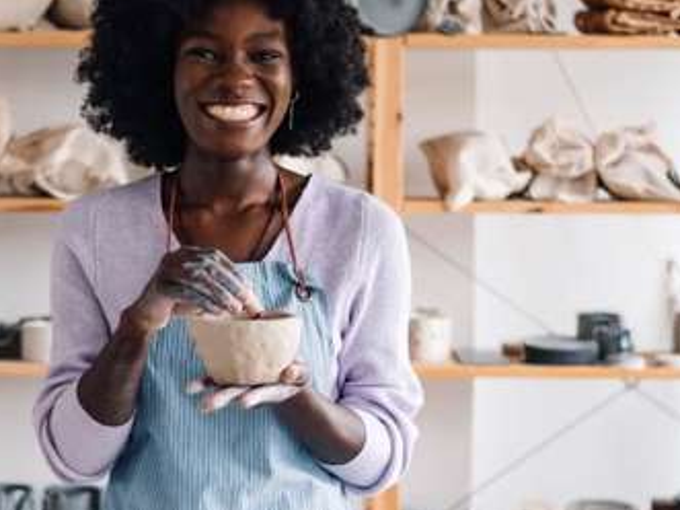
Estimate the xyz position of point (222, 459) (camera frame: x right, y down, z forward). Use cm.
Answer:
(-14, 24, 220)

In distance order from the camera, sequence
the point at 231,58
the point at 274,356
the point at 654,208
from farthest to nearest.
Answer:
the point at 654,208, the point at 231,58, the point at 274,356

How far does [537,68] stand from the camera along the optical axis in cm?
398

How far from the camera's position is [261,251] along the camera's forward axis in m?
2.32

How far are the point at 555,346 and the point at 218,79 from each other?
1.57 meters

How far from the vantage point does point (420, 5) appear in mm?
3552

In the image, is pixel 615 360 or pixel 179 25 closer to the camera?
pixel 179 25

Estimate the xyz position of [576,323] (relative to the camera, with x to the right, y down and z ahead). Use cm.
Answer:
(50, 15, 398)

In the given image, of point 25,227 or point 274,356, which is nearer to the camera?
point 274,356

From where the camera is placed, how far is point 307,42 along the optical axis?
93.7 inches

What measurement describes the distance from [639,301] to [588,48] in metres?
0.64

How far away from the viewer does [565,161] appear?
12.0 feet

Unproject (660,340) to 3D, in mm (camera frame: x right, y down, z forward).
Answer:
(681, 183, 4019)

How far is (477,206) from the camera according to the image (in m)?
3.63

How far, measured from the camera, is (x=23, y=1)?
11.9 feet

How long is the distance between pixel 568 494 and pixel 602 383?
25 centimetres

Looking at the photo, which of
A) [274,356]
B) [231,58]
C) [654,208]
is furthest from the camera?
[654,208]

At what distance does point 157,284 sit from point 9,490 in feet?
6.20

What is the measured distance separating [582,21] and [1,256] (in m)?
1.30

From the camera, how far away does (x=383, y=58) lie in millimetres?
3627

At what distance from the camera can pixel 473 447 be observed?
4.00 metres

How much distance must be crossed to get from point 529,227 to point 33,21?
1128mm
